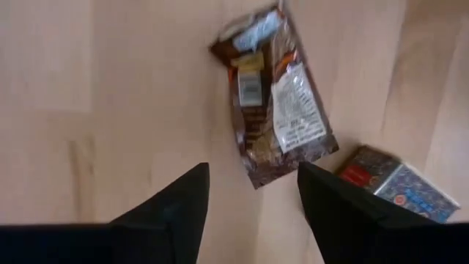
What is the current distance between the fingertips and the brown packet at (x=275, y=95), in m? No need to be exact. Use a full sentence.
Right now, the brown packet at (x=275, y=95) is 0.08 metres from the gripper tips.
